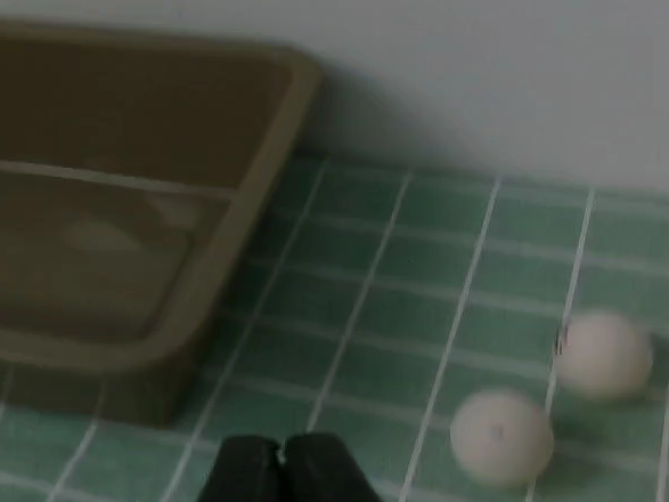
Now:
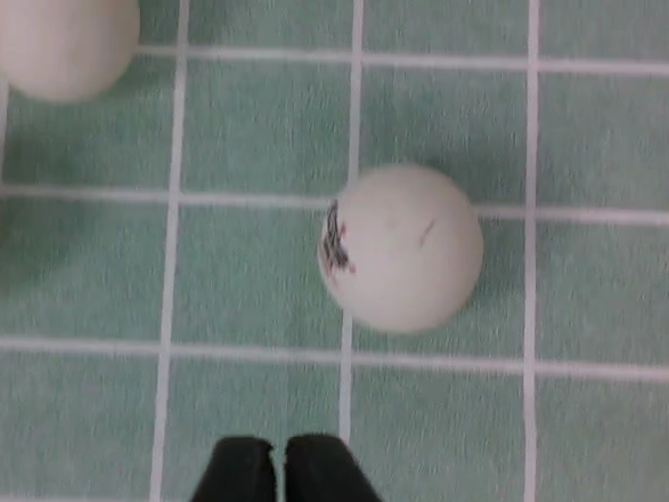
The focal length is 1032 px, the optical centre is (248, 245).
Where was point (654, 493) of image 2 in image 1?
out of view
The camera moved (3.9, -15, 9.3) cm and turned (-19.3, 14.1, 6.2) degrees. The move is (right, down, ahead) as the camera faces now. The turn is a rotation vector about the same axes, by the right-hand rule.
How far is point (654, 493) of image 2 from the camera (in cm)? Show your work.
In image 1: out of view, so can't triangulate
Depth by eye ~ 26.5 cm
